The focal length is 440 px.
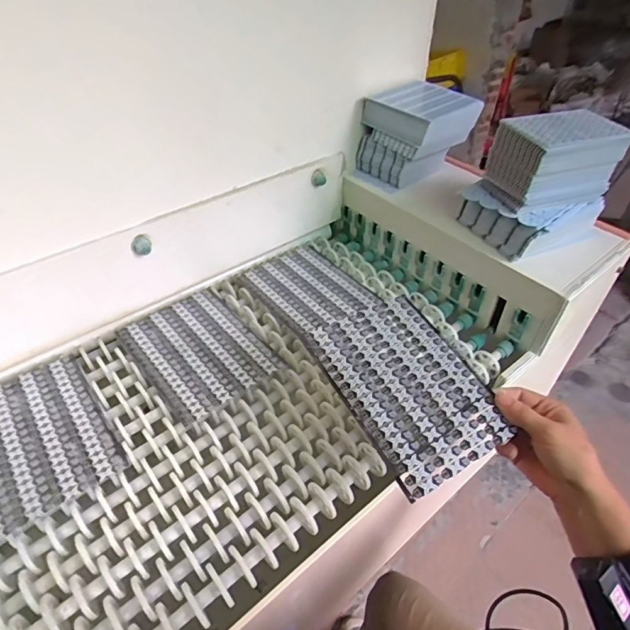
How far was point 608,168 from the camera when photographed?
1.687 ft

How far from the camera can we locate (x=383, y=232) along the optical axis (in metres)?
0.72

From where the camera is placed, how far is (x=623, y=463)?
1.50 m

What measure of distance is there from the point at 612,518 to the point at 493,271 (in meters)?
0.31

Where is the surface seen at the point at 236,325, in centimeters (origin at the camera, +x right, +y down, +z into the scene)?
(-10.9, 1.5, 61.6)

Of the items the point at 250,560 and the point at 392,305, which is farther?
the point at 392,305

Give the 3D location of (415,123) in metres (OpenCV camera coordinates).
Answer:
(0.144, -0.271, 0.620)

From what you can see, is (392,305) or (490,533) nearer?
(392,305)

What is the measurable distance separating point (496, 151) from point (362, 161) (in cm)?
24.4

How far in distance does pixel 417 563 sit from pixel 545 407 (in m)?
0.99

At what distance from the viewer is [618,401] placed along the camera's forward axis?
5.244 feet

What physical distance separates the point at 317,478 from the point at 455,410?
0.17 metres

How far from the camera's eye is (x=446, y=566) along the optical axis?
3.990 ft

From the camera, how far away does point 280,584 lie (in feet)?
1.32

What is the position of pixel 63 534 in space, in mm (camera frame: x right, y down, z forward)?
(-242, 211, 428)

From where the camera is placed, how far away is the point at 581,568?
1.158 ft

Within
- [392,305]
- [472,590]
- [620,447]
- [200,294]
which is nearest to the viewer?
[392,305]

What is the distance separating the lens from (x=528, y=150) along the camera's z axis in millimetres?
486

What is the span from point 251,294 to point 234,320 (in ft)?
0.20

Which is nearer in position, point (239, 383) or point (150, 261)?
point (239, 383)

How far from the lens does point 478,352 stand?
22.86 inches

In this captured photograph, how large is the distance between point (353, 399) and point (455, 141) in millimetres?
486

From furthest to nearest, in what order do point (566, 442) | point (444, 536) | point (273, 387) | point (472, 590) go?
point (444, 536)
point (472, 590)
point (273, 387)
point (566, 442)
